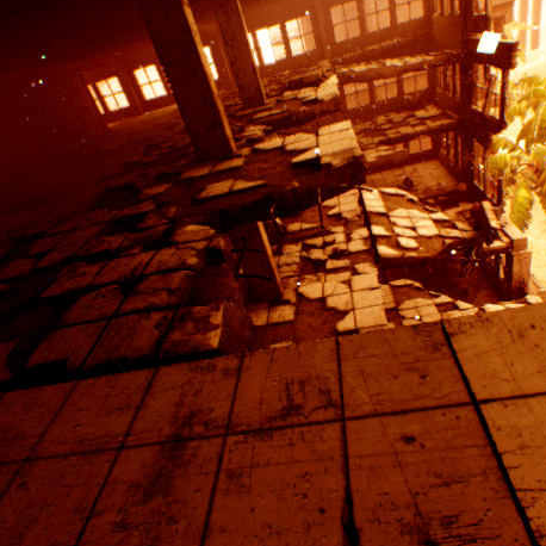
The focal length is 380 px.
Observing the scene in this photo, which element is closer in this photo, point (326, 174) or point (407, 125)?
point (326, 174)

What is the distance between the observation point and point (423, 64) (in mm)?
12799

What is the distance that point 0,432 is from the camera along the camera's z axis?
2.29 metres

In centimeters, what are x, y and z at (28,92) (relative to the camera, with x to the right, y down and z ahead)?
(-795, -587, 1324)

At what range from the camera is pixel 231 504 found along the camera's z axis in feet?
4.87

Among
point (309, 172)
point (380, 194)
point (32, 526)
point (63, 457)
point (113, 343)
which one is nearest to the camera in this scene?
point (32, 526)

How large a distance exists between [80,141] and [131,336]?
15063mm

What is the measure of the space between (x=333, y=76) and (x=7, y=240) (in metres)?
9.79

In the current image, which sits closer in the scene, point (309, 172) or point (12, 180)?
point (309, 172)

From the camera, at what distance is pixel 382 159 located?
13822mm

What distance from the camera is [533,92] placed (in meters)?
24.3

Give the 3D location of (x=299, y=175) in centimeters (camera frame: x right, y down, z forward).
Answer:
(36, -124, 494)

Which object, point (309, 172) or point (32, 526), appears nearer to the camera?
point (32, 526)

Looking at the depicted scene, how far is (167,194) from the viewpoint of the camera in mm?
5680

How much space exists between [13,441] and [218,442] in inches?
50.2

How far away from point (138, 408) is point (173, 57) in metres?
5.42

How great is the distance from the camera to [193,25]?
579cm

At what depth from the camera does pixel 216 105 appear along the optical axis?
611 cm

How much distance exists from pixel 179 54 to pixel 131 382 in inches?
204

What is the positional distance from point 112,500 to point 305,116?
8466mm

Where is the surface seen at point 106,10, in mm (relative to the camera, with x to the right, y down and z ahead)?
(-3205, -5106, 7857)

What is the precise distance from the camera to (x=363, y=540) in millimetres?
1237

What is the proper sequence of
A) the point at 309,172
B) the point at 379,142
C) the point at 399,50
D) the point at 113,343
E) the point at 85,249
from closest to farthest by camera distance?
the point at 113,343 < the point at 85,249 < the point at 309,172 < the point at 379,142 < the point at 399,50
